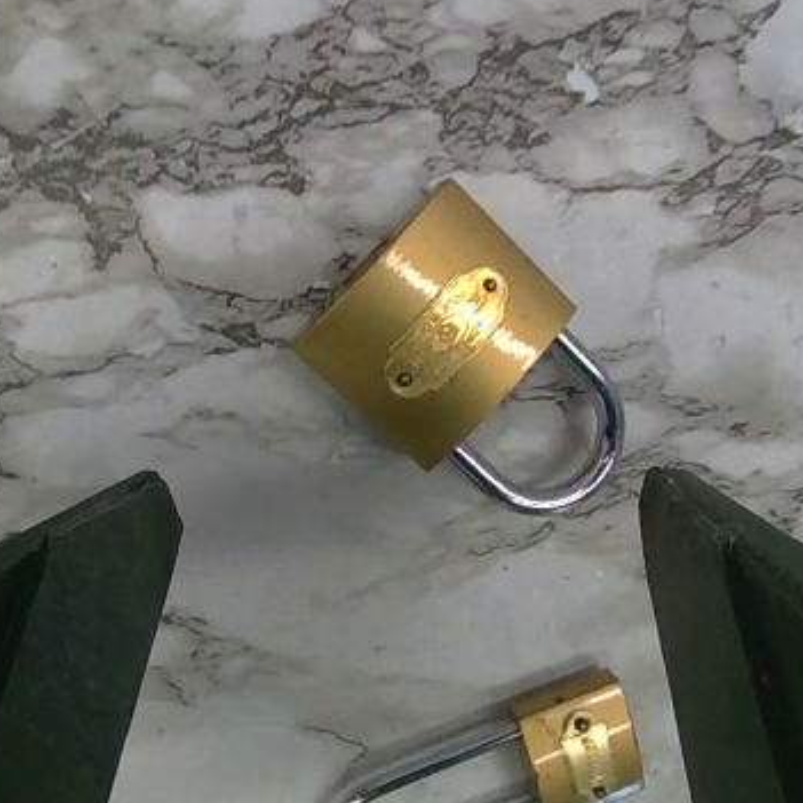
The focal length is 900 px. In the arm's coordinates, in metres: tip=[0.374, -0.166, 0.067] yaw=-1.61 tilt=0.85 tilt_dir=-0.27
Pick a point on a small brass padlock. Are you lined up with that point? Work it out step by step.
Small brass padlock: pixel (577, 746)
Where the gripper would land if it went straight down: (359, 450)
Error right in the picture ≈ 0.048 m
Error up in the picture ≈ -0.069 m
Picture right, in the arm's axes = (cos(yaw), sin(yaw)) = (cos(-1.61), sin(-1.61)) = (-0.039, -0.999)
Picture up, in the arm's axes = (-sin(yaw), cos(yaw)) = (0.999, -0.039)
Move = error right × picture right + error up × picture up = 0.048 × (-0.039, -0.999) + (-0.069) × (0.999, -0.039) = (-0.071, -0.045) m
New position = tip + move = (0.374, -0.166) + (-0.071, -0.045) = (0.303, -0.211) m
Distance to move = √((-0.071)² + (-0.045)²) = 0.084 m
Lined up (within 0.02 m)? 0.084 ≥ 0.02, so no
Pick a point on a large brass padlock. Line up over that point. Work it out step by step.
Large brass padlock: pixel (442, 332)
Where the gripper would land if it went straight down: (359, 450)
Error right in the picture ≈ 0.015 m
Error up in the picture ≈ 0.026 m
Picture right, in the arm's axes = (cos(yaw), sin(yaw)) = (cos(-1.61), sin(-1.61)) = (-0.039, -0.999)
Picture up, in the arm's axes = (-sin(yaw), cos(yaw)) = (0.999, -0.039)
Move = error right × picture right + error up × picture up = 0.015 × (-0.039, -0.999) + 0.026 × (0.999, -0.039) = (0.025, -0.016) m
New position = tip + move = (0.374, -0.166) + (0.025, -0.016) = (0.399, -0.182) m
Distance to move = √(0.025² + (-0.016)²) = 0.030 m
Lined up to begin with (within 0.02 m)? 0.030 ≥ 0.02, so no
